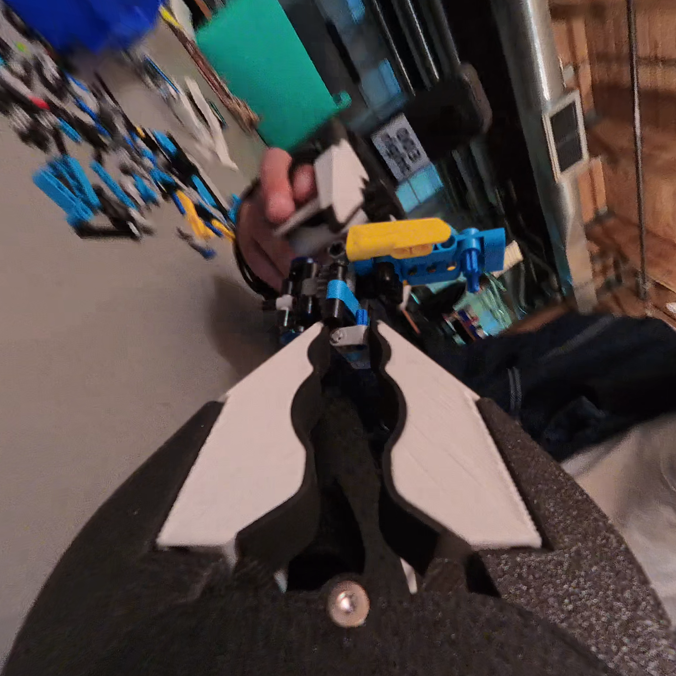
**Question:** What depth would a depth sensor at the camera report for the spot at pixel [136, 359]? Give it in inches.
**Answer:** 8.3 inches

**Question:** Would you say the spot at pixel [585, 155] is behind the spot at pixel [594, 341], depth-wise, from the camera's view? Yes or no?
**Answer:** yes

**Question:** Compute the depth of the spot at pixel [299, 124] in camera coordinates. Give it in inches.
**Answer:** 51.0 inches

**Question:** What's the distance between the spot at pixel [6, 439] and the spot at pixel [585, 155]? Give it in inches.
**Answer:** 181.8 inches

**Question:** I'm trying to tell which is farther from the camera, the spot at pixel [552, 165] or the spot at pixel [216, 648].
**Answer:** the spot at pixel [552, 165]

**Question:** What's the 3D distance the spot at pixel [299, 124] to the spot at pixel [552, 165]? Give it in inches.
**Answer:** 130.7 inches

